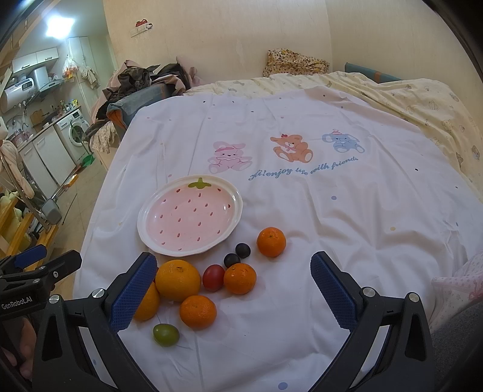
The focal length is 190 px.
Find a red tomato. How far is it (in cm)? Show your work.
Position in the image: (213, 275)
Endpoints: (202, 276), (223, 279)
Size in pixels = sqrt((223 - 202)^2 + (279 - 276)^2) = 21 px
True size ≈ 2.8 cm
Distance from the camera = focal length * true size / size in pixels = 190 * 2.8 / 21 = 25.3 cm
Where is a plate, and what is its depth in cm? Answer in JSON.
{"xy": [193, 213], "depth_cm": 35.7}
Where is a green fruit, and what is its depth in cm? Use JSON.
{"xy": [166, 334], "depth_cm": 16.6}
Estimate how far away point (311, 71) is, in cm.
129.3
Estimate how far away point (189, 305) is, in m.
0.190
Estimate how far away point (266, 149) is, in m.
0.464
